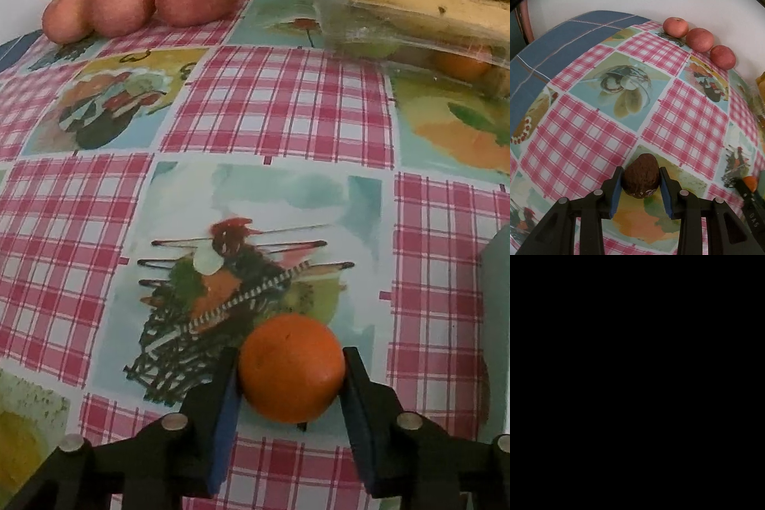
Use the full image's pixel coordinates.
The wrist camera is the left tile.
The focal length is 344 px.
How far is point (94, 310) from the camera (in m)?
0.135
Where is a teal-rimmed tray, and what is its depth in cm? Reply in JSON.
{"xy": [507, 244], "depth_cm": 11.0}
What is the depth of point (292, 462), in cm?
11.1
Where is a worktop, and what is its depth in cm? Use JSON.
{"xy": [277, 110], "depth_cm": 17.5}
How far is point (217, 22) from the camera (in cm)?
24.0
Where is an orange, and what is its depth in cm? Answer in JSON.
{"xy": [291, 376], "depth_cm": 9.2}
